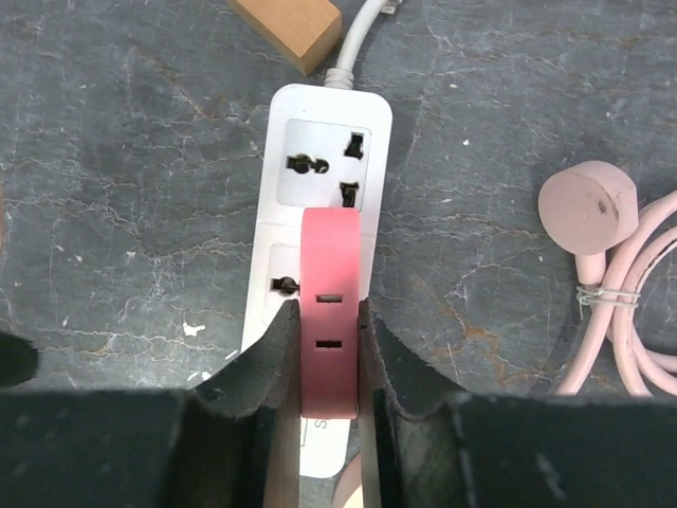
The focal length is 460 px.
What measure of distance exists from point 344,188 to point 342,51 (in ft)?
0.209

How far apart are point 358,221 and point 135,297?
141mm

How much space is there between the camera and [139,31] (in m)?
0.212

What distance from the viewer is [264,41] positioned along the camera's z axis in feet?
0.685

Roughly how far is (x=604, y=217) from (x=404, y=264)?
0.271ft

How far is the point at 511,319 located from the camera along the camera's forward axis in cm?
21.1

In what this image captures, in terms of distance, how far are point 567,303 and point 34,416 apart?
218 millimetres

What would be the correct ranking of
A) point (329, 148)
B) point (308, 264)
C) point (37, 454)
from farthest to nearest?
point (329, 148)
point (308, 264)
point (37, 454)

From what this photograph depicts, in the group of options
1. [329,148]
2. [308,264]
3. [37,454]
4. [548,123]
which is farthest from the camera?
[548,123]

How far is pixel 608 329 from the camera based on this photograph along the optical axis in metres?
0.193

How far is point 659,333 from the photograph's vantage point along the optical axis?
208mm

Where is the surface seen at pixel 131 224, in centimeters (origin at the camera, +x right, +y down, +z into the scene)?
(-9.9, -1.4, 21.8)

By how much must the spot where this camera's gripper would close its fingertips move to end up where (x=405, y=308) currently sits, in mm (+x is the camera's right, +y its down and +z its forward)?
(34, 8, 64)

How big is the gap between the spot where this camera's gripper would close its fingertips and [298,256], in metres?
0.040

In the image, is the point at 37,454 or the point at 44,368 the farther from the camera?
the point at 44,368

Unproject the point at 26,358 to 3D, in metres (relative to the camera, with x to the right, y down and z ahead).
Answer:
(-0.105, 0.035, 0.152)

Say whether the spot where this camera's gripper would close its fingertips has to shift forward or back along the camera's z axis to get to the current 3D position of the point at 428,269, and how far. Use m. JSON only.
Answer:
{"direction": "forward", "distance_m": 0.062}

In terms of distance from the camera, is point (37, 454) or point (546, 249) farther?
point (546, 249)

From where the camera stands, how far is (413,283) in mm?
212

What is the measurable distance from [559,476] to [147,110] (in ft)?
0.743

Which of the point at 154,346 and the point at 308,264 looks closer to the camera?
the point at 308,264

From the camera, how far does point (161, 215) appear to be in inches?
8.53

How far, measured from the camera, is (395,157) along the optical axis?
0.209 metres

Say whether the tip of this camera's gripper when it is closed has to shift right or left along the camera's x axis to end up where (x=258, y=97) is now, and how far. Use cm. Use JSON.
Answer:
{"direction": "left", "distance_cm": 3.5}

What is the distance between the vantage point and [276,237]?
18.4 centimetres

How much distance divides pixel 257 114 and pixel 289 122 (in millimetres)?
38

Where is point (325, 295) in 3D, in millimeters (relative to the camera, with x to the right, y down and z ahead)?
(-4, 12, 127)
